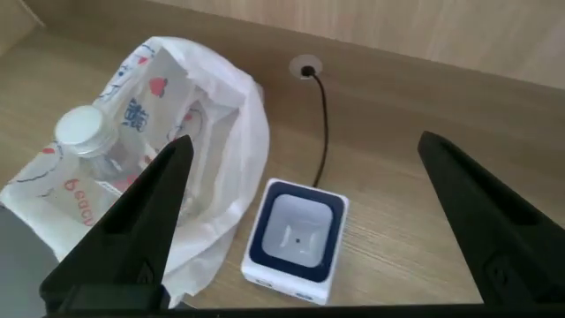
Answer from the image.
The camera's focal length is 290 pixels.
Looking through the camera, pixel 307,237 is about 30 cm away.
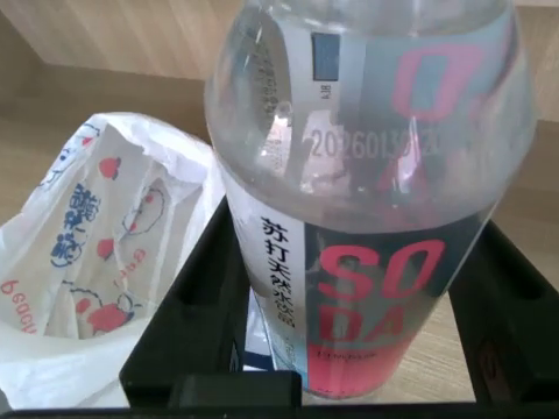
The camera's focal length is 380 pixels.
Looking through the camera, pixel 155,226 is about 50 cm away.
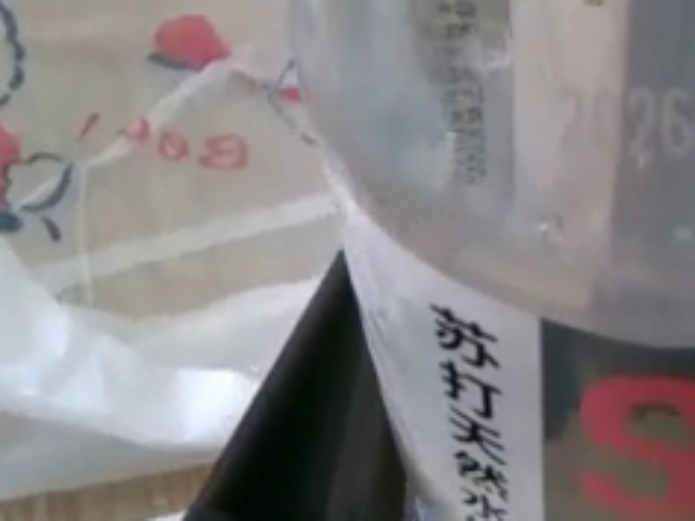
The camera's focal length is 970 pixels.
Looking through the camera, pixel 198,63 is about 36 cm away.
